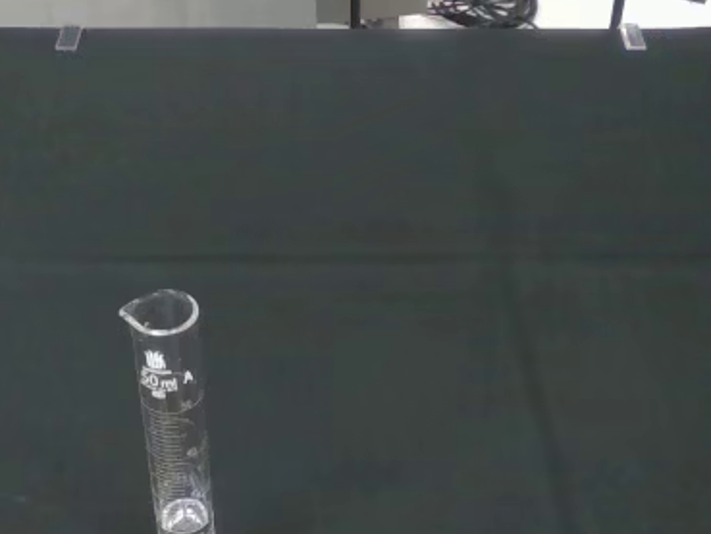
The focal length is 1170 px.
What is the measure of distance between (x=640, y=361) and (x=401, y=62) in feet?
1.298

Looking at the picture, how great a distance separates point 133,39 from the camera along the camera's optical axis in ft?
3.395

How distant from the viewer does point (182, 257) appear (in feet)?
2.619

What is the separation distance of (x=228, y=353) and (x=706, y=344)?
301 millimetres

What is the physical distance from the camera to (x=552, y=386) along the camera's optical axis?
713 millimetres

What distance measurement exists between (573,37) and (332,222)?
35.7cm

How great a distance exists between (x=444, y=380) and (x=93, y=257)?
25.7 centimetres

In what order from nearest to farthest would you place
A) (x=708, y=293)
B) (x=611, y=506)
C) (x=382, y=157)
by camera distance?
1. (x=611, y=506)
2. (x=708, y=293)
3. (x=382, y=157)

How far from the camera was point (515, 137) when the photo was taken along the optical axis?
93.1 cm

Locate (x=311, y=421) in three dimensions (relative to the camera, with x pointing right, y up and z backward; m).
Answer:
(-0.026, -0.090, -0.682)

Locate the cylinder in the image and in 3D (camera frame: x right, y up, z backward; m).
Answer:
[176, 479], at (-0.076, -0.091, -0.498)

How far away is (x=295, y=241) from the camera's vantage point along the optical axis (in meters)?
0.816

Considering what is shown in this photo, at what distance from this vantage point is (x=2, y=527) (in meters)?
0.614

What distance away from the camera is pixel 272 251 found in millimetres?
808

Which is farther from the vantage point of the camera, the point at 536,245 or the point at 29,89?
the point at 29,89

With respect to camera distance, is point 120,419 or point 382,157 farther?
point 382,157

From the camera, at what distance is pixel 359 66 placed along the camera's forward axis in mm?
1012

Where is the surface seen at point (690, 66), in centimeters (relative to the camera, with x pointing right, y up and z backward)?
(28.8, 17.2, -102.9)
